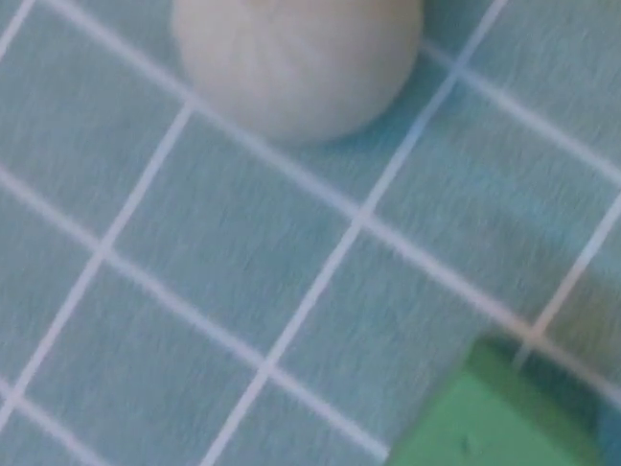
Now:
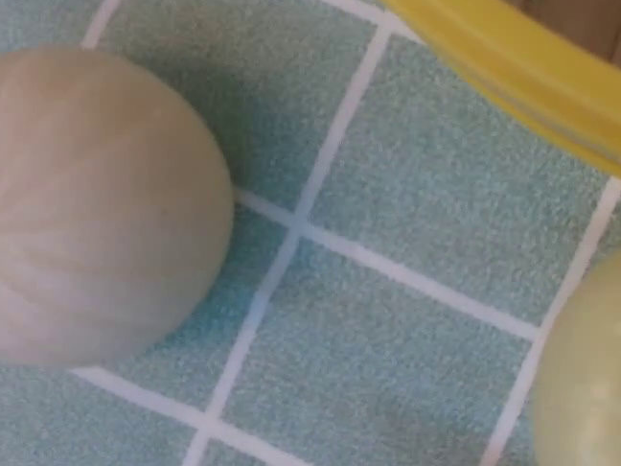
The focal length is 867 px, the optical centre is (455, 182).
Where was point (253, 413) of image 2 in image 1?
[398, 213]
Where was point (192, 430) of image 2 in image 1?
[349, 219]
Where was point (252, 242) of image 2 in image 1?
[421, 77]
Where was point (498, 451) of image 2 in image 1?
[583, 266]
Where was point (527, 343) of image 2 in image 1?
[619, 187]
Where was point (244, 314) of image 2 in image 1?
[406, 131]
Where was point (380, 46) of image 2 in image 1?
out of view
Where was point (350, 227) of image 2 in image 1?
[498, 77]
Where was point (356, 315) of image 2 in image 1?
[493, 144]
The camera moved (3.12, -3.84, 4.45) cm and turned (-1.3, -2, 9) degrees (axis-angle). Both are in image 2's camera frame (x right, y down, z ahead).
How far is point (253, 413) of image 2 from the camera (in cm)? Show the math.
Match in image 1: (398, 213)
Lens distortion: small
Corrected for the turn = (398, 213) rotated by (1.3, 2, -9) degrees = (432, 200)
Shift in y = 200 - 413 = -213 px
Pixels from centre = 200 - 182 = 18 px
Depth = (focal length × move down - pixels from centre × move ahead) / shift = (867 × (-3.84) - 18 × 4.45) / (-213) = (-3329.28 - 80.1) / (-213) = -3409.38 / (-213) = 16.0 cm
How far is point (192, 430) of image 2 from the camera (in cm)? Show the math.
Match in image 1: (349, 219)
Lens distortion: small
Corrected for the turn = (349, 219) rotated by (1.3, 2, -9) degrees = (385, 213)
Shift in y = 213 - 430 = -217 px
Pixels from centre = 213 - 182 = 31 px
Depth = (focal length × move down - pixels from centre × move ahead) / shift = (867 × (-3.84) - 31 × 4.45) / (-217) = (-3329.28 - 137.95) / (-217) = -3467.23 / (-217) = 16.0 cm
